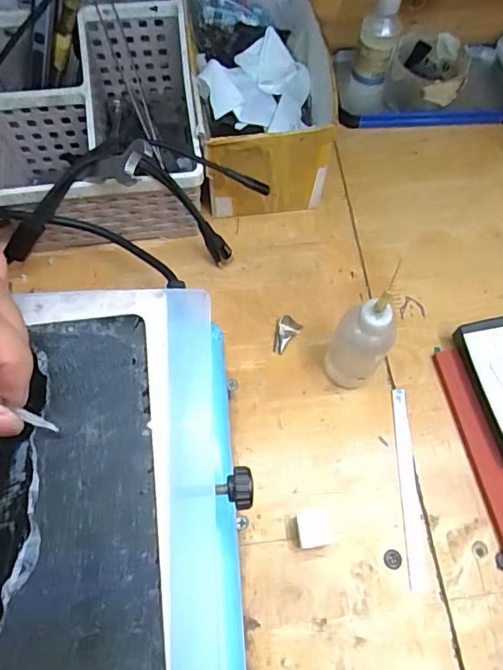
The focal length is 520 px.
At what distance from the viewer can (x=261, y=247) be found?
0.42 m

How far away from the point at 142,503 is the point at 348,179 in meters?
0.34

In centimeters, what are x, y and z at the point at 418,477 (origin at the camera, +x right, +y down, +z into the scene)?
(11.1, 9.5, 34.6)

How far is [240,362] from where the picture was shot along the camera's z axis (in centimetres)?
37.8

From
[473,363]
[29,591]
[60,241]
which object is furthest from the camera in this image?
[60,241]

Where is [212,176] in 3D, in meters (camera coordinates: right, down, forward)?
(-0.029, -0.117, 0.383)

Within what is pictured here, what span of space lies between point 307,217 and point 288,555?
0.26 metres

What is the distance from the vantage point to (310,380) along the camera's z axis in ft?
1.22

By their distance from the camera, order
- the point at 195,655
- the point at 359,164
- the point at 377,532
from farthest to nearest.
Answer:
the point at 359,164, the point at 377,532, the point at 195,655

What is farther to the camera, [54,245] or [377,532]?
[54,245]

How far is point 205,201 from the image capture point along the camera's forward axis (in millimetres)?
434

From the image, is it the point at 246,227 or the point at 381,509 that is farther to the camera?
the point at 246,227

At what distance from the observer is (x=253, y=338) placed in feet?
1.26

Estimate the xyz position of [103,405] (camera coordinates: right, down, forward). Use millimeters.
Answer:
(-64, 31, 226)

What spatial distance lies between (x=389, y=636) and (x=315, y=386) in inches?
6.24

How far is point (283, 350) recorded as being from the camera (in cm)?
38.1

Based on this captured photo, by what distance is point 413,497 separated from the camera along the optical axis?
341 millimetres

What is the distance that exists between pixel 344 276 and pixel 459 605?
0.24m

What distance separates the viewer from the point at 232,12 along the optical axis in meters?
0.42

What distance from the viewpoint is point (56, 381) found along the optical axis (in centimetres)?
23.1

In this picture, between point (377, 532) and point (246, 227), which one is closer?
point (377, 532)

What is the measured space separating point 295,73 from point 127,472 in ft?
1.15

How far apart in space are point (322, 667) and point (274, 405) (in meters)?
0.16
